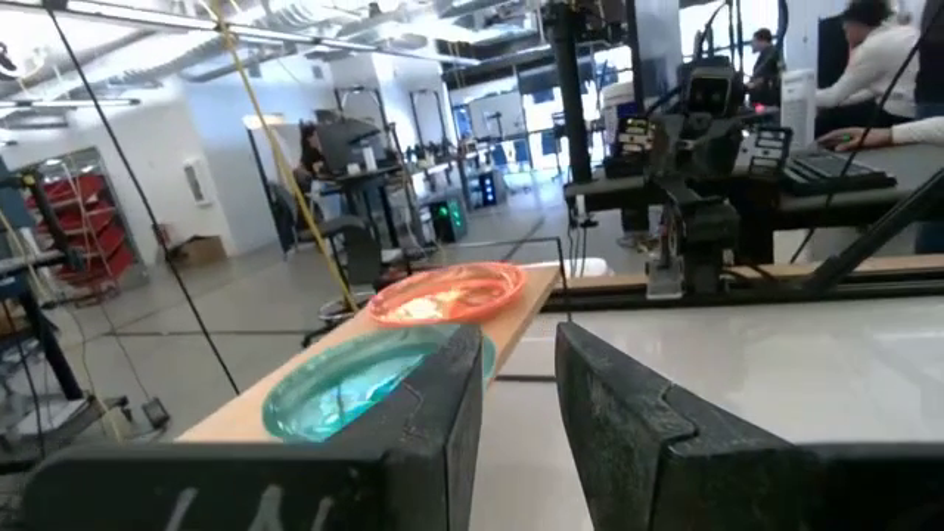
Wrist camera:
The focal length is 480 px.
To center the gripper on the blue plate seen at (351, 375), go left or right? Left.
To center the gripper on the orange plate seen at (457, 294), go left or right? Left.
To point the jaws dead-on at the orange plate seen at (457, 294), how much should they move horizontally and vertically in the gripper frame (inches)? Left: 1.2 inches; down: 5.4 inches.
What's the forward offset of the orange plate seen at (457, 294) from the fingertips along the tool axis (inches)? About 14.2 inches.
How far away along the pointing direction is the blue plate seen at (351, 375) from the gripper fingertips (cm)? About 22.0 centimetres.
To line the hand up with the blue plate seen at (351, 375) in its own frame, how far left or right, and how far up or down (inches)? Left: 4.2 inches; down: 5.7 inches.
